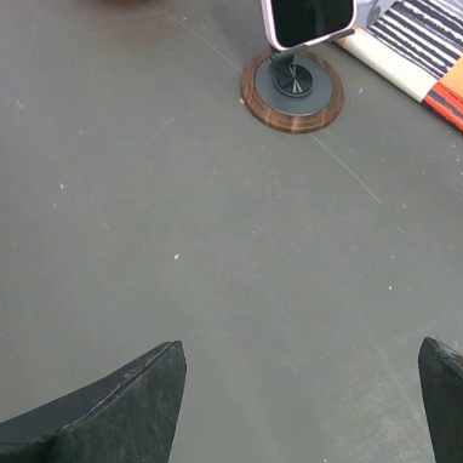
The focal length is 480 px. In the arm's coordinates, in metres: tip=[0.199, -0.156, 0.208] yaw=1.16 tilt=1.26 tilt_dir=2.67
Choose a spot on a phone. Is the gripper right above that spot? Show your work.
Phone: pixel (295, 23)
Going straight down, the gripper lands at: (258, 424)
Error right in the picture ≈ 0.012 m
Error up in the picture ≈ 0.276 m
Picture right, in the arm's axes = (cos(yaw), sin(yaw)) = (cos(1.16), sin(1.16)) = (0.399, 0.917)
Picture up, in the arm's axes = (-sin(yaw), cos(yaw)) = (-0.917, 0.399)
Move = error right × picture right + error up × picture up = 0.012 × (0.399, 0.917) + 0.276 × (-0.917, 0.399) = (-0.248, 0.121) m
Goal = tip + move = (0.199, -0.156) + (-0.248, 0.121) = (-0.049, -0.035) m
Distance to move = √((-0.248)² + 0.121²) = 0.276 m
Lined up (within 0.02 m)? 0.276 ≥ 0.02, so no
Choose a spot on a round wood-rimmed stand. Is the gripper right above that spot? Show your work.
Round wood-rimmed stand: pixel (295, 93)
Going straight down, the gripper lands at: (258, 424)
Error right in the picture ≈ 0.022 m
Error up in the picture ≈ 0.281 m
Picture right, in the arm's axes = (cos(yaw), sin(yaw)) = (cos(1.16), sin(1.16)) = (0.399, 0.917)
Picture up, in the arm's axes = (-sin(yaw), cos(yaw)) = (-0.917, 0.399)
Move = error right × picture right + error up × picture up = 0.022 × (0.399, 0.917) + 0.281 × (-0.917, 0.399) = (-0.249, 0.132) m
Goal = tip + move = (0.199, -0.156) + (-0.249, 0.132) = (-0.050, -0.024) m
Distance to move = √((-0.249)² + 0.132²) = 0.282 m
Lined up (within 0.02 m)? 0.282 ≥ 0.02, so no
